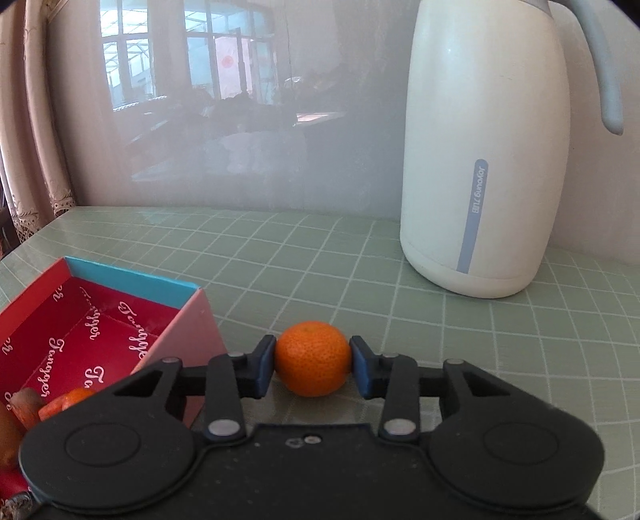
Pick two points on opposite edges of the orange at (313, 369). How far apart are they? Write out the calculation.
Real size ≈ 3.3 cm
Edge pixels: (313, 321), (313, 396)
Size in pixels = 396 - 321 = 75 px
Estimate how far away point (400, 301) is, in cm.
21.4
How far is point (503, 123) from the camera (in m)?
0.140
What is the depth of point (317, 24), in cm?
24.3
